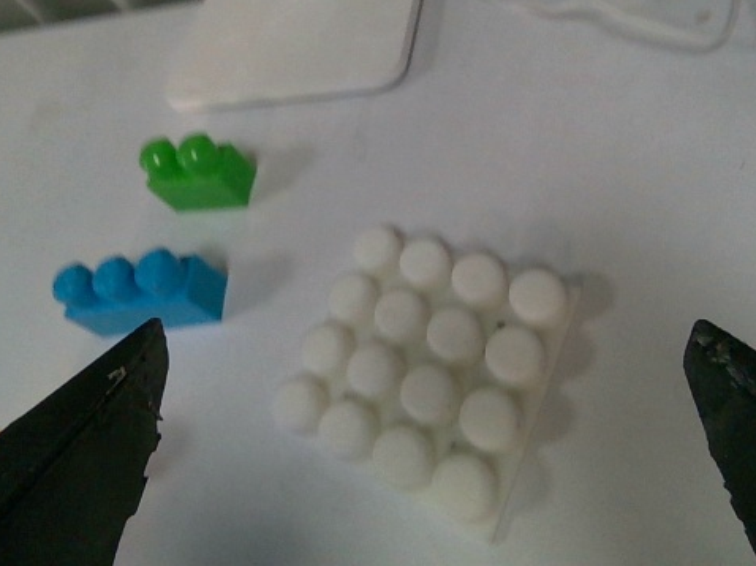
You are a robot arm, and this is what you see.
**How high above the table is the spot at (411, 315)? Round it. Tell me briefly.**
Relative to the table, the height of the spot at (411, 315) is 2 centimeters.

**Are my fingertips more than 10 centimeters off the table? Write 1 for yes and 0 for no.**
1

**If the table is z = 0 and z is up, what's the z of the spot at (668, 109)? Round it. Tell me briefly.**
Measured up from the table, the spot at (668, 109) is at 0 centimeters.

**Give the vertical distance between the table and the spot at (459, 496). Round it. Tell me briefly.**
Relative to the table, the height of the spot at (459, 496) is 2 centimeters.

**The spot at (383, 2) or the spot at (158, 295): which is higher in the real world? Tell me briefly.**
Of the spot at (383, 2) and the spot at (158, 295), the spot at (158, 295) is higher.

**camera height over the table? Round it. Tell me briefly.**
The camera is 32 centimeters above the table.

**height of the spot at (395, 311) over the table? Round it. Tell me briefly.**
The spot at (395, 311) is 2 centimeters above the table.

